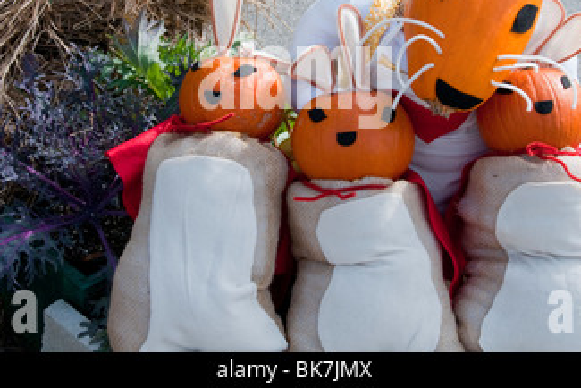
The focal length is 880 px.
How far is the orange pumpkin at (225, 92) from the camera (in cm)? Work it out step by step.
Edges: (178, 97), (285, 97)
Actual size ≈ 24.9 cm
Apparent size = 285 - 178 = 107 px
Depth = focal length × actual size / apparent size = 880 × 24.9 / 107 = 204.8 cm
